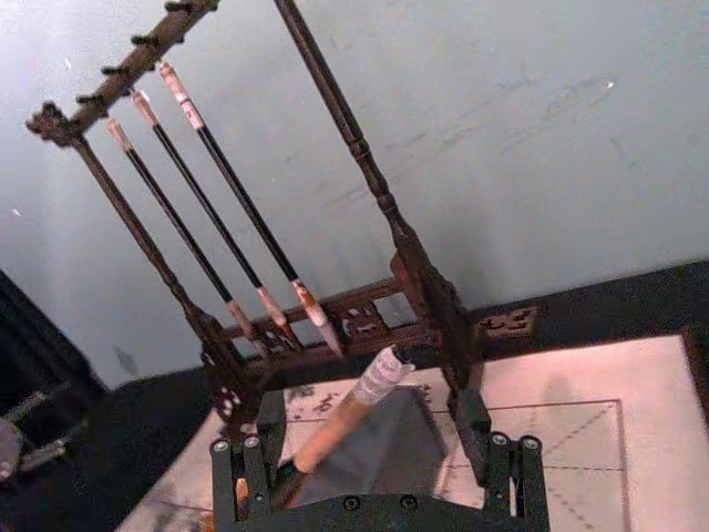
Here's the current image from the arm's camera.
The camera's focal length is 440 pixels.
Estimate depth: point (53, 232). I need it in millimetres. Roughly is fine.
732
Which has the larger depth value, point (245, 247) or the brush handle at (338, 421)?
point (245, 247)
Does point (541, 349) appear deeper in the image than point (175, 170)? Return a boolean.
False
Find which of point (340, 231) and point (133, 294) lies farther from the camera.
point (133, 294)
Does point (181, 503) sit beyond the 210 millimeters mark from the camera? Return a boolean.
True
